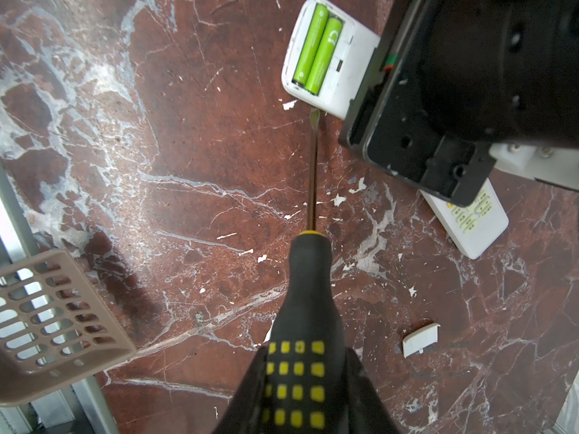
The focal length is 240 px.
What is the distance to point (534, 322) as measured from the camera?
1.121 feet

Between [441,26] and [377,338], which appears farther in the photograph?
[377,338]

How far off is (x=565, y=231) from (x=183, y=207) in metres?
0.448

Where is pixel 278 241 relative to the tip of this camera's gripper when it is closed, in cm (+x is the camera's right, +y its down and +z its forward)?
(-1.3, -3.1, 11.9)

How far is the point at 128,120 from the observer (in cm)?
16.4

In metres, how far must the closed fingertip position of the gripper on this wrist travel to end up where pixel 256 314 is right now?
0.144

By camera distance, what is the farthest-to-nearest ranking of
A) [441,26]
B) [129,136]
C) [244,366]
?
[244,366] > [129,136] > [441,26]

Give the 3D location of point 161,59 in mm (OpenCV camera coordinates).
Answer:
(-79, -92, 158)

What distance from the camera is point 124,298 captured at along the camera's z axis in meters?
0.198

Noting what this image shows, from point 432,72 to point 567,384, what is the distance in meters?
0.682

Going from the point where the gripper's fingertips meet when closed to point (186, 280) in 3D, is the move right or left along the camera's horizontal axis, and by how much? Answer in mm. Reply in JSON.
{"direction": "left", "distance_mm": 88}

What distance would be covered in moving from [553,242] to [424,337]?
0.207 meters

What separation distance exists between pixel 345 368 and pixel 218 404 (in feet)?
0.798

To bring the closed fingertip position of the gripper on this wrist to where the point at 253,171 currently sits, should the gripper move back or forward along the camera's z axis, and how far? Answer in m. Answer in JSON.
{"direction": "forward", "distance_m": 0.096}

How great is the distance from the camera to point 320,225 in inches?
8.54

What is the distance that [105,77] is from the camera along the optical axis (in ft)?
0.508

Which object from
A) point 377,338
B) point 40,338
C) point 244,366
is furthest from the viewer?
point 377,338

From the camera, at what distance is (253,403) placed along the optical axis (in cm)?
5.9

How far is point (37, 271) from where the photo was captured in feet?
0.574

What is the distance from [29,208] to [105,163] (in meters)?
0.054

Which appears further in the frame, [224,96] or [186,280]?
[186,280]

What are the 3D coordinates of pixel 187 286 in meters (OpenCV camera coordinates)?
(-0.083, 0.054, 0.206)

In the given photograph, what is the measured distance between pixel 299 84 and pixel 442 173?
10.8cm

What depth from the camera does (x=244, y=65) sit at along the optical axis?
168 millimetres

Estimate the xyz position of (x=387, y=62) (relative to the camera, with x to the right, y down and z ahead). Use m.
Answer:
(0.041, -0.061, 0.101)

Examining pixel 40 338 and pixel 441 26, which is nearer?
pixel 441 26

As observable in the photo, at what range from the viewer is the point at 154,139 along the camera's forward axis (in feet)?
0.558
